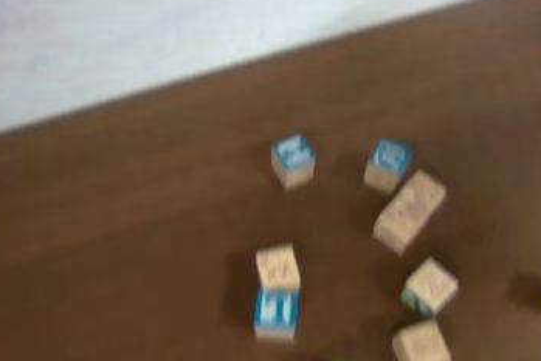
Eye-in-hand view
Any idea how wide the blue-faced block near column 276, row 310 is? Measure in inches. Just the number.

1.2

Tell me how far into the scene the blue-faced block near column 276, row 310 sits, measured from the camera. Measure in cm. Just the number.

38.8

